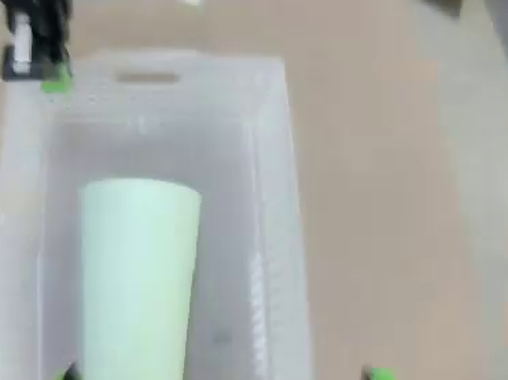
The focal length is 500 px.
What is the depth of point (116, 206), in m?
0.30
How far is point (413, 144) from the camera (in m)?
0.45
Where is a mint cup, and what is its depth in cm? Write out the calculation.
Position in the image: (140, 224)
Edge pixels: (83, 303), (190, 303)
Span in the image = 190 − 83 = 107 px
Physical span ≈ 6.8 cm
Distance = focal length × physical span / span in the image = 500 × 6.8 / 107 = 31.8 cm
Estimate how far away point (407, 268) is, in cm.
41.9
